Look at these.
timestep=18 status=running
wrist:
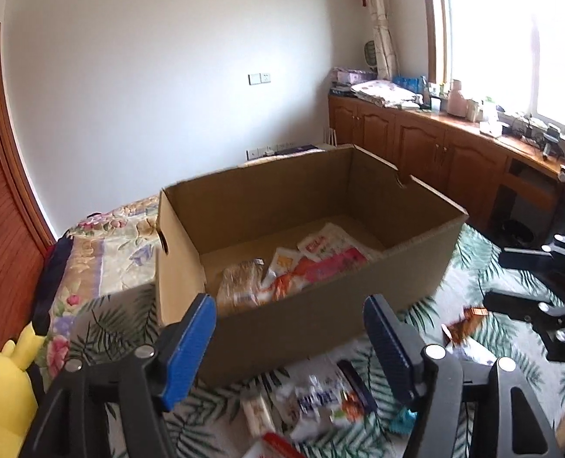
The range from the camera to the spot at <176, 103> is 1.591 m.
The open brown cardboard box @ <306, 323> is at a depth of 0.204 m.
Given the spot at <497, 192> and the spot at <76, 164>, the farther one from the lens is the spot at <76, 164>.
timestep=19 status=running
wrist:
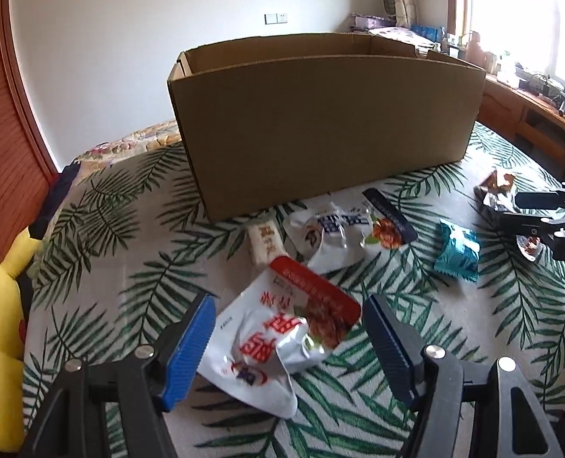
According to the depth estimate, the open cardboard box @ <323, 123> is 0.179 m from the camera.
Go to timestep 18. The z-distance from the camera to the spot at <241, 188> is 0.371 m.
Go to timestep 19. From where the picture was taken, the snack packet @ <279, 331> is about 0.132 m away.
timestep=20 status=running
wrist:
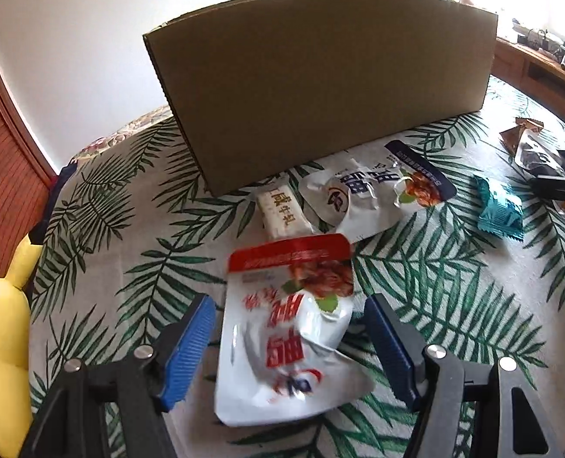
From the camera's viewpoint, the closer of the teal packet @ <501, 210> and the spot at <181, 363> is the spot at <181, 363>.
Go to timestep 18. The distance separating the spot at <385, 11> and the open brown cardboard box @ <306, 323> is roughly 2.168 m.
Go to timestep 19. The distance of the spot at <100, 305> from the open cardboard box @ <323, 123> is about 0.216 m.
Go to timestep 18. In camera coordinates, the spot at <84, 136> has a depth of 1.392 m.
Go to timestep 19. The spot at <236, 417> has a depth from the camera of 0.112 m.
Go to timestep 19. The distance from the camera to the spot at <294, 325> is 0.136 m.
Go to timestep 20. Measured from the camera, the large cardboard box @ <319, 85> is 0.145 m away.
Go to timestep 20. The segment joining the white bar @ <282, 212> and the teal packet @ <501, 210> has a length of 0.134 m.
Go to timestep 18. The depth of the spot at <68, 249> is 0.788 m.
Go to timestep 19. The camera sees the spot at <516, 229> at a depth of 0.156 m.
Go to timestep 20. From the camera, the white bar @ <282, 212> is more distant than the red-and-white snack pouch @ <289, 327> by 0.043 m.
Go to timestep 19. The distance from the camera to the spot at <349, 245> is 0.174 m.
